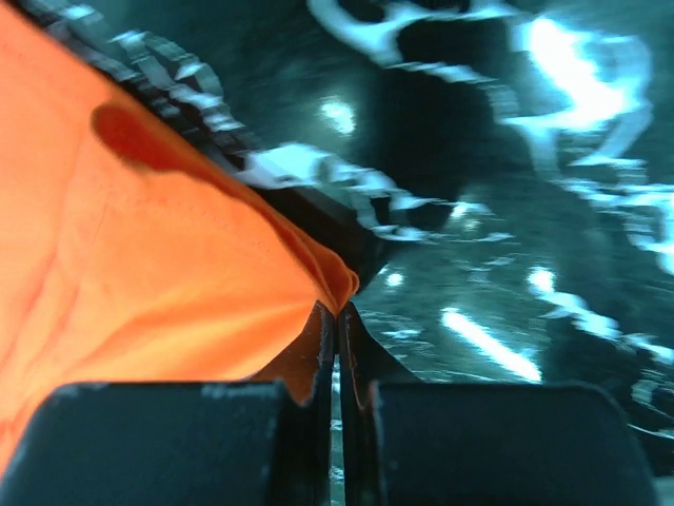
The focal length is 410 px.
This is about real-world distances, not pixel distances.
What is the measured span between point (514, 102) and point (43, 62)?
0.125 metres

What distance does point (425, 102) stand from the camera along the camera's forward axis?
99 millimetres

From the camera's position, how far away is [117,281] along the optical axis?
0.170 meters

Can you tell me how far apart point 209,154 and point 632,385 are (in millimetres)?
173

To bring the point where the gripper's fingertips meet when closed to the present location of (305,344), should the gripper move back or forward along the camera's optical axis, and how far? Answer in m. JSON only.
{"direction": "back", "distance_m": 0.047}

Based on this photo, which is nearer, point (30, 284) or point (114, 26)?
point (114, 26)

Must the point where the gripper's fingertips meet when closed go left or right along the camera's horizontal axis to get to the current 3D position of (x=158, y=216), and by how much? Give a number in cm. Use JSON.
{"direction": "left", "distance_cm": 6.1}

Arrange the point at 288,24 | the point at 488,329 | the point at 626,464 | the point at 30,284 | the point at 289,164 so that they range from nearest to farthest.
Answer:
the point at 626,464, the point at 288,24, the point at 289,164, the point at 488,329, the point at 30,284

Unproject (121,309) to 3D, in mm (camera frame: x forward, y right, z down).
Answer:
(180, -97, 23)

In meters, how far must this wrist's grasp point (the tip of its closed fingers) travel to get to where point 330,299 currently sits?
0.010

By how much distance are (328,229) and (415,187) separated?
3.3 cm

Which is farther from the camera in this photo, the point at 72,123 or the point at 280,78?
the point at 72,123

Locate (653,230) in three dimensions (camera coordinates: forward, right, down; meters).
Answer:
(0.109, 0.083, -0.007)

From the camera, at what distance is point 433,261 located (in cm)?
13.4

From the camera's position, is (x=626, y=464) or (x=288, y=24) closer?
(x=626, y=464)

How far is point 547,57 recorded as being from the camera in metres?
0.087

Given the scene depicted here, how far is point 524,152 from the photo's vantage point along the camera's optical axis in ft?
0.335

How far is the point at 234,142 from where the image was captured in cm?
11.8

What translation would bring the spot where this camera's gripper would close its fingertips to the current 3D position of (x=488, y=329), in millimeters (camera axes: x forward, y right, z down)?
(2, 56, 7)

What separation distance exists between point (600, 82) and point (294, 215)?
0.287 ft

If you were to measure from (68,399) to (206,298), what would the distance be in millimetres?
130

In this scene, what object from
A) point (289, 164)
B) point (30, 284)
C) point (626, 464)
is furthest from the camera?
point (30, 284)

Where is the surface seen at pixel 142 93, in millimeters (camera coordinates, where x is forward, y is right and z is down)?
(113, -55, -46)

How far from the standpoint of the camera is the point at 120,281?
0.170 m

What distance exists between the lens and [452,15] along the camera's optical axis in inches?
3.36

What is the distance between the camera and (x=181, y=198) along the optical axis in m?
0.134
